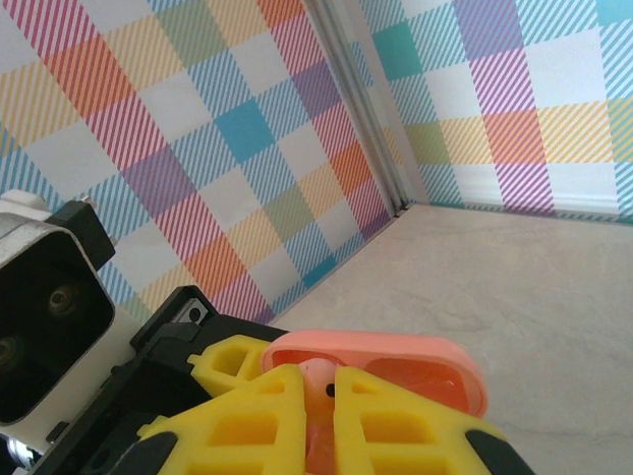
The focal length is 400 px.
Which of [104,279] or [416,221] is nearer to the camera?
[104,279]

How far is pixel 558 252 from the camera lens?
54.6 cm

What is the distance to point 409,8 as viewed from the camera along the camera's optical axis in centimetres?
62.9

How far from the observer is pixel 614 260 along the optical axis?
1.617 feet

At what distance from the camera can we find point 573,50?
1.618ft

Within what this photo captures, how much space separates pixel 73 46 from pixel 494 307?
0.672 metres

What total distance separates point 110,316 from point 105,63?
0.580 m

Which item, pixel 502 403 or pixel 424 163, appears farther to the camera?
pixel 424 163

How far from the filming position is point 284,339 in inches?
4.27

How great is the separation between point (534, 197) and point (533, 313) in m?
0.253

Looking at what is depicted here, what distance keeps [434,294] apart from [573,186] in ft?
0.863

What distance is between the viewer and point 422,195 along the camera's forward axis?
861mm

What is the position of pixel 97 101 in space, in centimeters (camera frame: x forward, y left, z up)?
(57.6, 31.9, 19.9)

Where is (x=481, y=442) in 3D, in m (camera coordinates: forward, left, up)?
(0.059, -0.025, -0.031)

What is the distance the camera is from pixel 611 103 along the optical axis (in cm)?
49.5

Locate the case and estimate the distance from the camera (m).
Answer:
[400,364], 0.098 m

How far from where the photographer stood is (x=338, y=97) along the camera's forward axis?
0.804 metres

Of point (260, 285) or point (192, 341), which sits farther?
point (260, 285)
